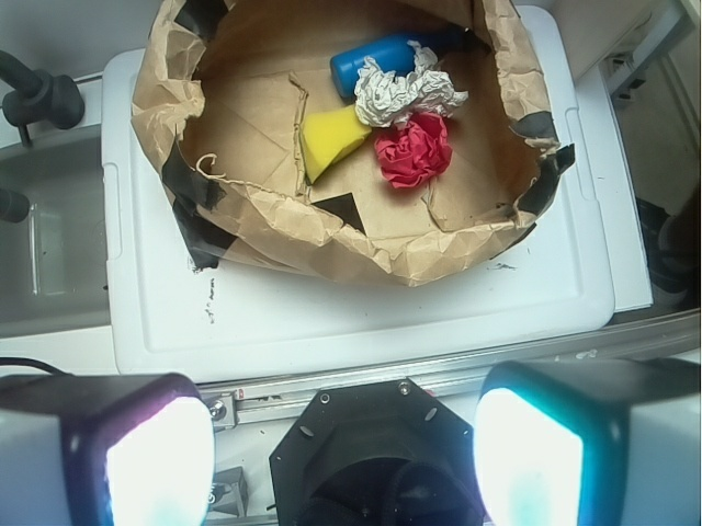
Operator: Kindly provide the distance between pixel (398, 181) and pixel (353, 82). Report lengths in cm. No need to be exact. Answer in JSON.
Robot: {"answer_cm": 8}
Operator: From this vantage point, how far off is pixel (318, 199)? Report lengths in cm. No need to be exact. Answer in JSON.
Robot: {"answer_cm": 29}
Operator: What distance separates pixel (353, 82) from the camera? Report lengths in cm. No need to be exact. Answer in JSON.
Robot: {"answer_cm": 27}
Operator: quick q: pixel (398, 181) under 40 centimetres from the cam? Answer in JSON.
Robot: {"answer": true}
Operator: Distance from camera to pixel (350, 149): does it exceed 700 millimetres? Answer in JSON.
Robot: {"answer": false}
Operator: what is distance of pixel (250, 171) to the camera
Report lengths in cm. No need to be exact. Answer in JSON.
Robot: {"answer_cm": 29}
